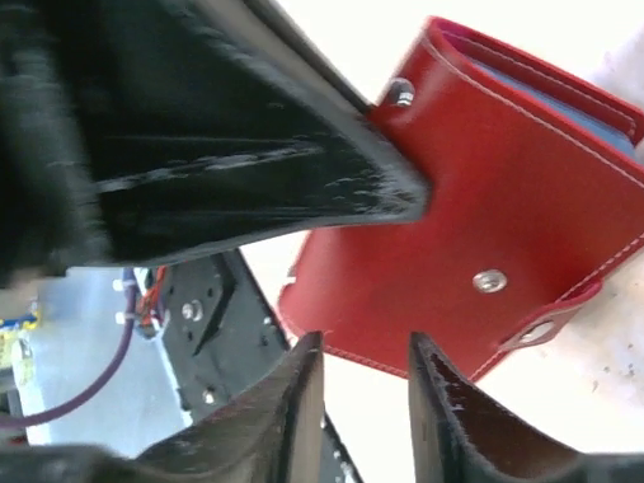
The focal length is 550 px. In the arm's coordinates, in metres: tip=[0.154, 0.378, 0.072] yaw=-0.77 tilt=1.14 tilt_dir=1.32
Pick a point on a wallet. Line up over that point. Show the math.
Wallet: pixel (548, 206)
Where the gripper would land: (458, 334)
Gap right in the picture: about 0.038 m
Gap up in the picture: about 0.035 m
Picture right, in the arm's axes = (cos(yaw), sin(yaw)) = (cos(-0.77), sin(-0.77)) = (0.718, -0.696)
Picture up, in the arm's axes = (-sin(yaw), cos(yaw)) = (0.696, 0.718)
Move = gap right * picture right + gap up * picture up = 0.038 * (0.718, -0.696) + 0.035 * (0.696, 0.718) = (0.052, -0.001) m
Target = tip + move = (0.154, 0.378) + (0.052, -0.001) = (0.206, 0.377) m
Distance to move = sqrt(0.052^2 + (-0.001)^2) = 0.052 m
Already lined up (within 0.02 m)? 0.052 >= 0.02, so no
